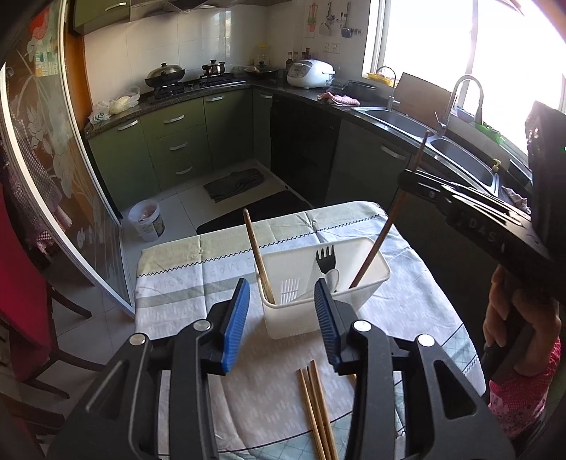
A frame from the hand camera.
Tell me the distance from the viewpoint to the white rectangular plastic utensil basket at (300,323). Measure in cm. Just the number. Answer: 26.6
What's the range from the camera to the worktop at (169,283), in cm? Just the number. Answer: 37.2
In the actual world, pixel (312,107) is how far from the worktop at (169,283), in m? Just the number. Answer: 1.113
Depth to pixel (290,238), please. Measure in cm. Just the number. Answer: 46.1
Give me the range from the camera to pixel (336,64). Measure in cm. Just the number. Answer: 129.4
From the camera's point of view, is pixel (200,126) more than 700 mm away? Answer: Yes.
